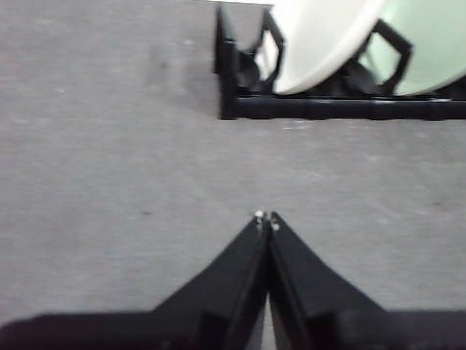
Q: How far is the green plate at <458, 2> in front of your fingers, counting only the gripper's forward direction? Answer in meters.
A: 0.380
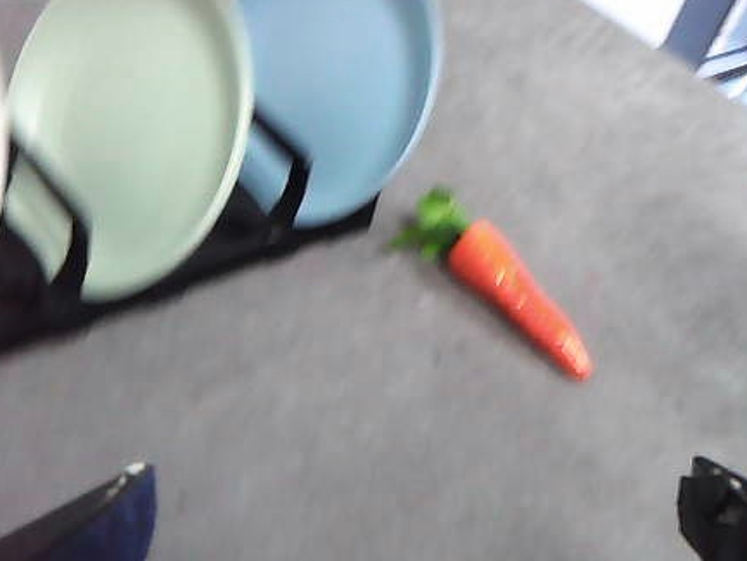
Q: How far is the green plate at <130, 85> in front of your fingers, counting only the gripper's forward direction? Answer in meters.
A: 0.393
